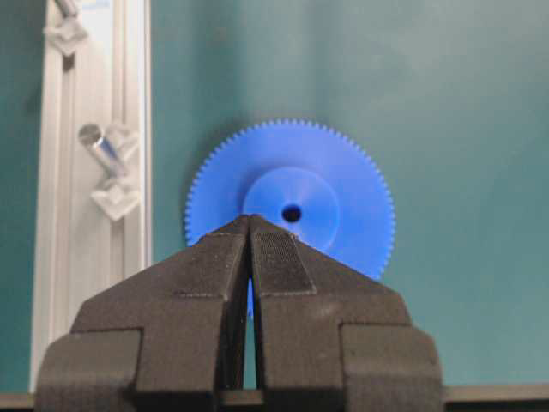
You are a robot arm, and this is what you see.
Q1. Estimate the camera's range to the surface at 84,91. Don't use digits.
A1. Thirty-four centimetres

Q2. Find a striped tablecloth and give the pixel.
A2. Not visible

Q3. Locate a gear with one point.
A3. 343,202

